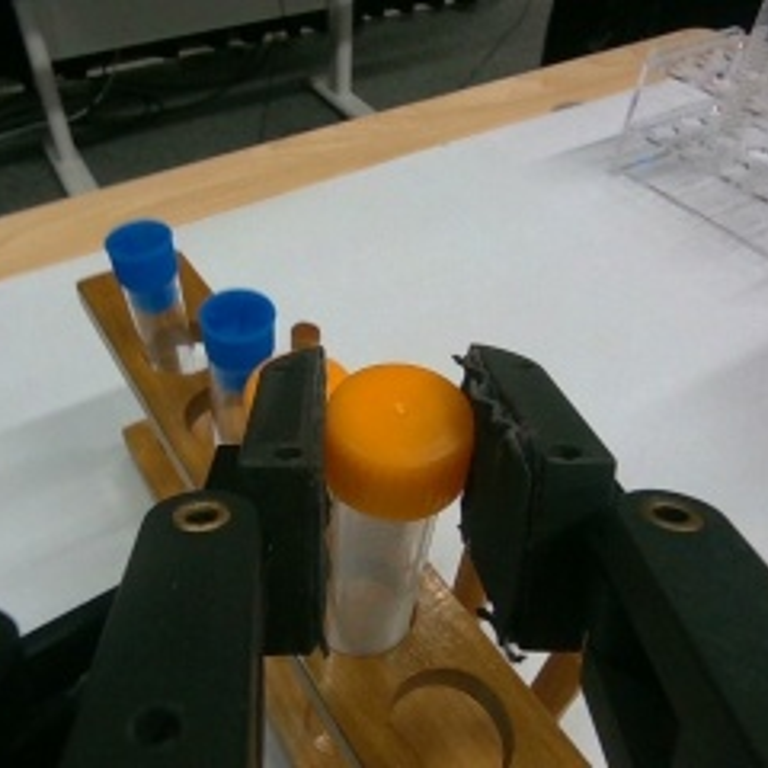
Query: To grab the orange cap near (398,414) from the side while staying clear of the blue cap near (139,244), approach from its right or left side, camera's view?
Result: right
Query: Split the photo with one vertical cut so the blue cap near (139,244) and the orange cap near (398,414) land in different parts: is the orange cap near (398,414) in the left or right part?
Result: right
Query: Should the photographer's focus distance for the orange cap near (398,414) be set nearer or farther compared with that for the blue cap near (139,244)?
Result: nearer
